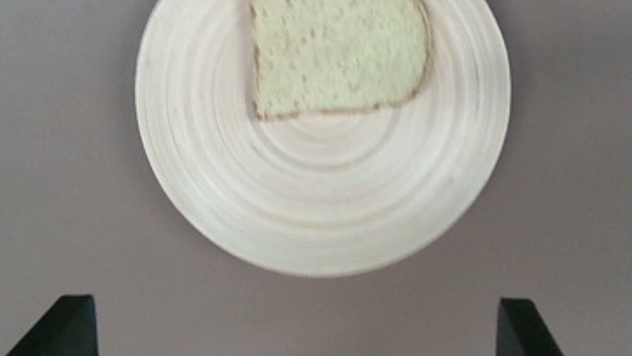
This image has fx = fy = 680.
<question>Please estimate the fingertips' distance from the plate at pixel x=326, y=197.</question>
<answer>44cm.</answer>
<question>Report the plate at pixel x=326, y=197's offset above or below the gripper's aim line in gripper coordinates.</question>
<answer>8cm down.</answer>
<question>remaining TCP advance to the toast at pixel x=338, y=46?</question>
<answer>40cm.</answer>
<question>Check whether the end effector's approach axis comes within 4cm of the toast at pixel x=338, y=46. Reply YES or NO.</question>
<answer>NO.</answer>
